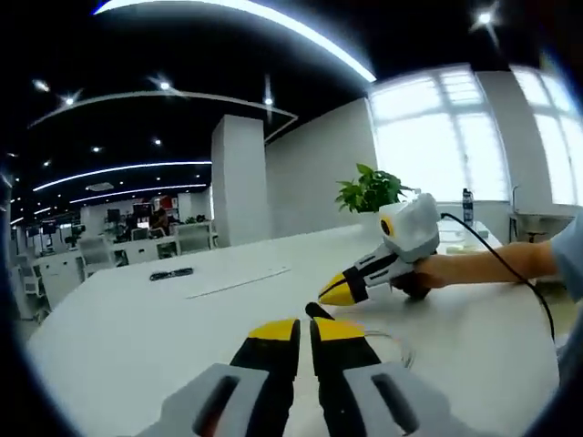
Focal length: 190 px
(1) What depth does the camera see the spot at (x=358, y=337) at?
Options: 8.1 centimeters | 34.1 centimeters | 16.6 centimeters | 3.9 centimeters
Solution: 8.1 centimeters
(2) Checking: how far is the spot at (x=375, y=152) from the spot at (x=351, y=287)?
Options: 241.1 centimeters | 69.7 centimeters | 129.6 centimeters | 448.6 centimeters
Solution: 241.1 centimeters
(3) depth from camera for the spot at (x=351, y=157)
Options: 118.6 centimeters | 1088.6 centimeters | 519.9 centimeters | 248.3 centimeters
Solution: 248.3 centimeters
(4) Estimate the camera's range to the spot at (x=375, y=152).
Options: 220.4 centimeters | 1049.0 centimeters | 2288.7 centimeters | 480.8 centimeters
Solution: 220.4 centimeters
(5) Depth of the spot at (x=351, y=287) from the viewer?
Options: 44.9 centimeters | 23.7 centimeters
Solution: 23.7 centimeters
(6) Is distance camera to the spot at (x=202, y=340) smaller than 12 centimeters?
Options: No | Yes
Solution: No
